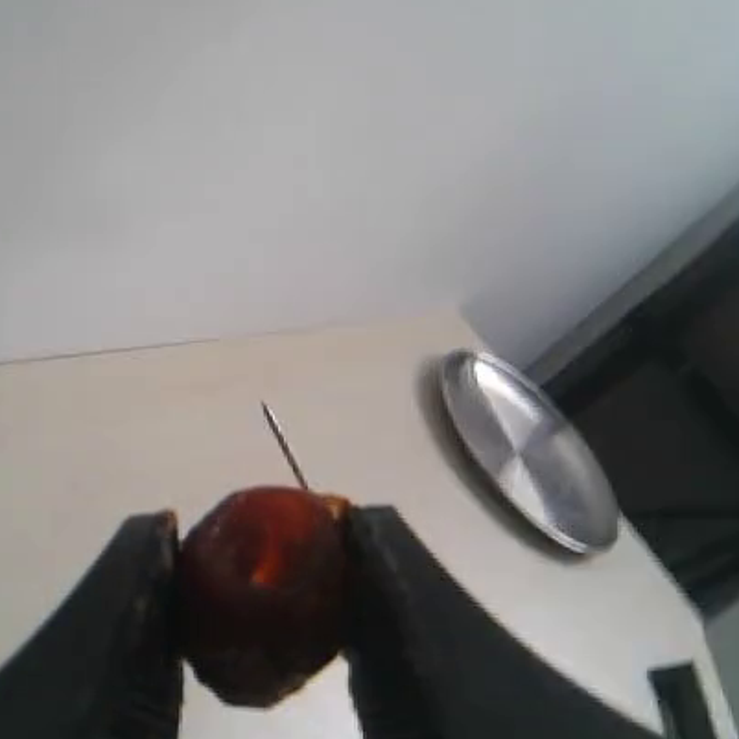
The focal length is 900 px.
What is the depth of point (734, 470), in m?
3.232
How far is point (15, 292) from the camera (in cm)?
43.5
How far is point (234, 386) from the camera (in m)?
0.608
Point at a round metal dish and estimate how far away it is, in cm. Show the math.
Pixel: (527, 476)
Endpoints: (448, 354), (607, 546)
Size in pixels = √((607 − 448)² + (546 − 354)²) = 249 px
Actual size ≈ 21.5 cm
Distance = focal length × actual size / size in pixels = 900 × 21.5 / 249 = 77.7 cm
